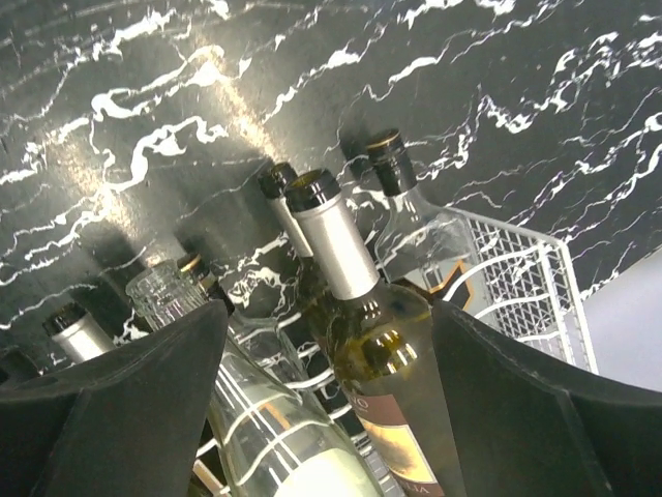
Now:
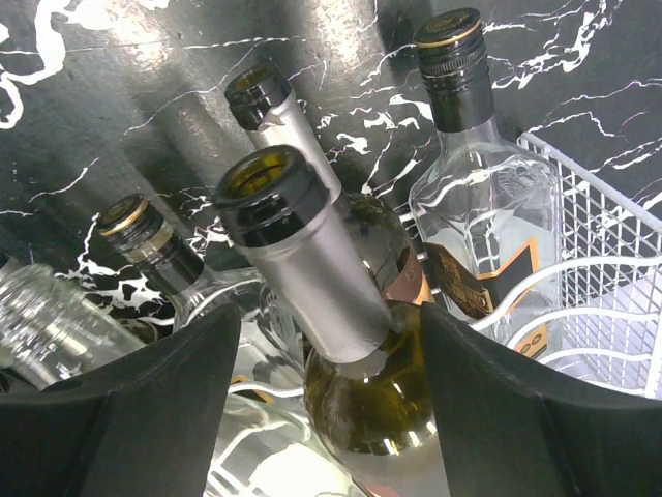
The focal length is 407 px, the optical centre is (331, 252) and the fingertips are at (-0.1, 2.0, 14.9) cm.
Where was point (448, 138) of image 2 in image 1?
[393, 200]
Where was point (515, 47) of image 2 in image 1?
[424, 154]
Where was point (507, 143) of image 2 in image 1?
[430, 203]
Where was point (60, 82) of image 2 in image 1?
[140, 188]
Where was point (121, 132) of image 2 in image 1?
[174, 219]
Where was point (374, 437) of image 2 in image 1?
[381, 364]
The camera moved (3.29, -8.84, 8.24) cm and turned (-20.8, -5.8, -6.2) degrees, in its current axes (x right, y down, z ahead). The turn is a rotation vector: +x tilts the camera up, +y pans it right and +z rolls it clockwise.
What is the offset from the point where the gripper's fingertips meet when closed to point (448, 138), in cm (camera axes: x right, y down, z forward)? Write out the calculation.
In image 1: (393, 200)
Lens distortion: small
Corrected for the turn = (393, 200) rotated by (20.8, 5.8, 6.2) degrees = (462, 43)
Shift in y = 43 - 138 = -95 px
Pixels from centre = 43 - 252 = -209 px
Depth = (focal length * move down - pixels from centre * move ahead) / shift = (407 * (-8.84) - (-209) * 8.24) / (-95) = (-3597.88 - (-1722.16)) / (-95) = -1875.72 / (-95) = 19.7 cm
Right of the camera = (x - centre x) * depth / focal length = (448 - 331) * 19.7 / 407 = 5.7 cm
Down from the camera = (y - centre y) * depth / focal length = (138 - 252) * 19.7 / 407 = -5.5 cm
From the fingertips = (right, down, depth) - fingertips = (5.7, -5.5, 19.7) - (-0.1, 2.0, 14.9) = (5.8, -7.5, 4.8) cm
Is that point where the fingertips would close? no
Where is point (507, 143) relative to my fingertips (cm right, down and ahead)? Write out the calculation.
In image 1: (430, 203)
Lens distortion: small
Corrected for the turn = (430, 203) rotated by (20.8, 5.8, 6.2) degrees = (504, 50)
Shift in y = 50 - 143 = -93 px
Pixels from centre = 50 - 252 = -202 px
Depth = (focal length * move down - pixels from centre * move ahead) / shift = (407 * (-8.84) - (-202) * 8.24) / (-93) = (-3597.88 - (-1664.48)) / (-93) = -1933.4 / (-93) = 20.8 cm
Right of the camera = (x - centre x) * depth / focal length = (507 - 331) * 20.8 / 407 = 9.0 cm
Down from the camera = (y - centre y) * depth / focal length = (143 - 252) * 20.8 / 407 = -5.6 cm
From the fingertips = (right, down, depth) - fingertips = (9.0, -5.6, 20.8) - (-0.1, 2.0, 14.9) = (9.1, -7.6, 5.9) cm
Is that point where the fingertips would close? no
